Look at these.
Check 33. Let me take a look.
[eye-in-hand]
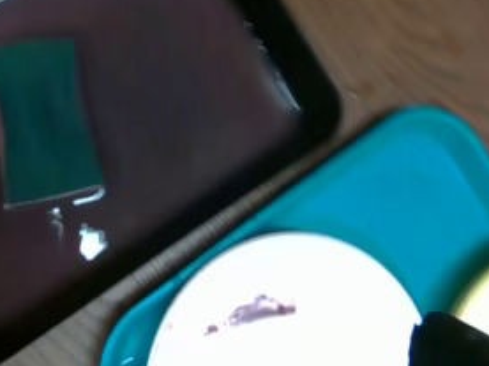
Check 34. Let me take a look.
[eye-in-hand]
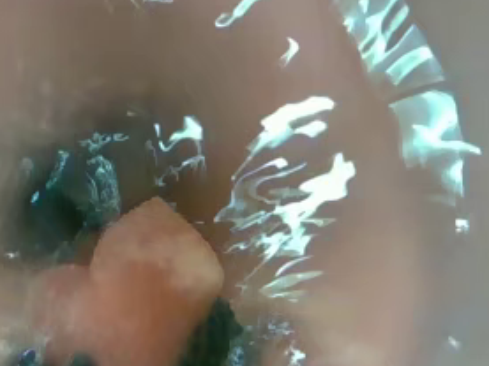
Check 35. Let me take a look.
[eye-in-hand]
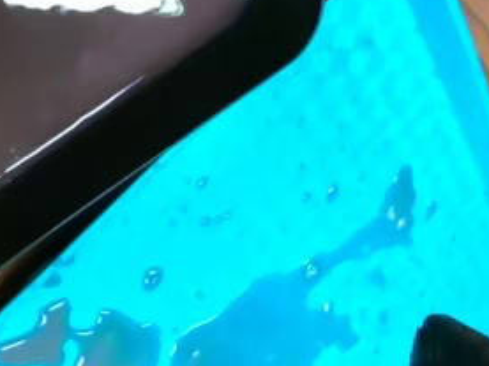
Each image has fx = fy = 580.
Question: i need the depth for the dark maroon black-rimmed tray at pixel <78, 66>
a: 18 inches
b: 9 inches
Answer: b: 9 inches

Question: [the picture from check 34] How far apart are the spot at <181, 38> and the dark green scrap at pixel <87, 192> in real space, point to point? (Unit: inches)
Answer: 1 inch

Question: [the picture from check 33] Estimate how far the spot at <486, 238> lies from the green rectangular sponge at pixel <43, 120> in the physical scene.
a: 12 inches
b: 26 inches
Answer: a: 12 inches

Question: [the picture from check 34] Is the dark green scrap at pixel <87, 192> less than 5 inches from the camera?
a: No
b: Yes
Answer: b: Yes

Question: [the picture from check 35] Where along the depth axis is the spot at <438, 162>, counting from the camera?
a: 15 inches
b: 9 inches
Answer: a: 15 inches

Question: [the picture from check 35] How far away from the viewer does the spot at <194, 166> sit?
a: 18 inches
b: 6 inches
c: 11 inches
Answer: c: 11 inches

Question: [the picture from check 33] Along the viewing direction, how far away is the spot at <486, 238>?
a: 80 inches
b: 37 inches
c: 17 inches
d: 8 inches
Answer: c: 17 inches

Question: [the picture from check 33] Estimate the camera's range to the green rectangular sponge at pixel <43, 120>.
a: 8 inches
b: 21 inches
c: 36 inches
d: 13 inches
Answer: d: 13 inches

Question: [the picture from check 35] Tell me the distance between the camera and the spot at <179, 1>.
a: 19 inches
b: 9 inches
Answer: b: 9 inches

